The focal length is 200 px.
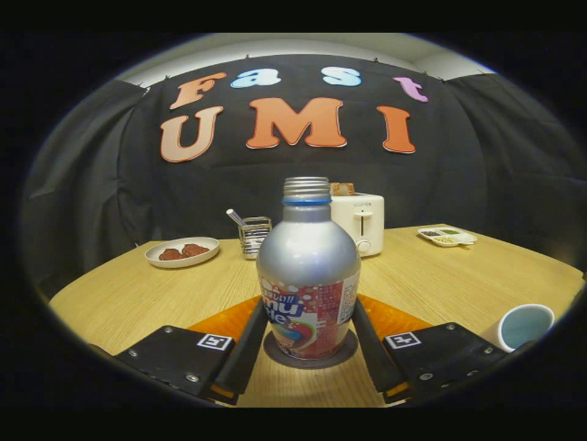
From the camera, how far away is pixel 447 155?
0.60 m

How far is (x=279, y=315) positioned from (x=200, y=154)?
76.2 centimetres

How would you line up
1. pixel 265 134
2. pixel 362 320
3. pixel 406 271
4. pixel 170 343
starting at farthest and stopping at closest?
pixel 265 134
pixel 406 271
pixel 362 320
pixel 170 343

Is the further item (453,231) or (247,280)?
(453,231)

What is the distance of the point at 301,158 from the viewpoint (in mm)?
663

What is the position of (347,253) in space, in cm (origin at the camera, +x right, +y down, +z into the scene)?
(3.0, 2.1, 10.7)

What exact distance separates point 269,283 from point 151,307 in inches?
10.77

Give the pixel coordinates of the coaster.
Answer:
[310,360]

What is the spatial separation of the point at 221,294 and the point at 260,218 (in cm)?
22.7

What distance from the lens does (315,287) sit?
0.10 metres

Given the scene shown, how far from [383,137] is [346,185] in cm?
40.5

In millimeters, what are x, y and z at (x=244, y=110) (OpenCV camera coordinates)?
(-192, -480, 638)

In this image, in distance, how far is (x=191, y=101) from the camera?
2.082ft

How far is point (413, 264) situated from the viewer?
1.054 feet

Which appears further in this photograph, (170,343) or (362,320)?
(362,320)

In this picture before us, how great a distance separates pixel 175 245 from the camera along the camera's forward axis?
52.2 cm

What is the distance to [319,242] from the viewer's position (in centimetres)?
10.4

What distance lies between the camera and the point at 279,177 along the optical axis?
68.0 cm
